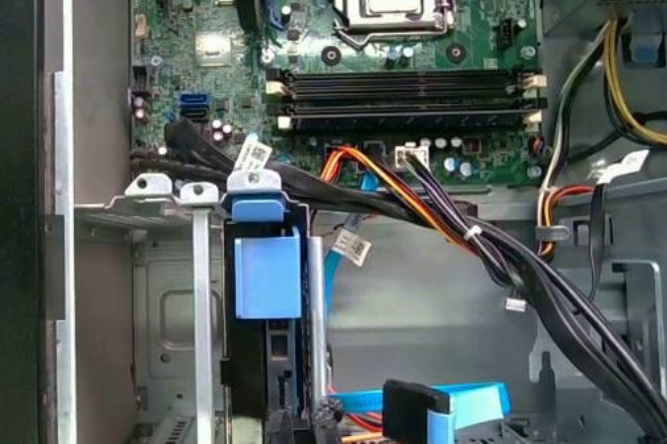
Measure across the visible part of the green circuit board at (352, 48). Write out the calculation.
Real size: about 24.3 cm
Opposite edges: (132, 48), (538, 48)
Apparent size = 538 - 132 = 406 px
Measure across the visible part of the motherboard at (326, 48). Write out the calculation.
Real size: about 24.4 cm
Opposite edges: (131, 48), (538, 48)
Apparent size = 538 - 131 = 407 px
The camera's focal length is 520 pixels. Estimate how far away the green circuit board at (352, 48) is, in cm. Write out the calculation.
Depth = focal length * real size / apparent size = 520 * 24.3 / 406 = 31.1 cm
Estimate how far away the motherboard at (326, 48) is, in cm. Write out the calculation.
Depth = focal length * real size / apparent size = 520 * 24.4 / 407 = 31.2 cm
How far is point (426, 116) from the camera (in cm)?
28.5
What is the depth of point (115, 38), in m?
0.28
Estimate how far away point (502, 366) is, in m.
0.32
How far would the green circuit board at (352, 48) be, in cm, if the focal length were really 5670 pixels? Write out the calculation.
Depth = focal length * real size / apparent size = 5670 * 24.3 / 406 = 339.4 cm
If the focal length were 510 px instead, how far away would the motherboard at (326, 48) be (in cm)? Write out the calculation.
Depth = focal length * real size / apparent size = 510 * 24.4 / 407 = 30.6 cm
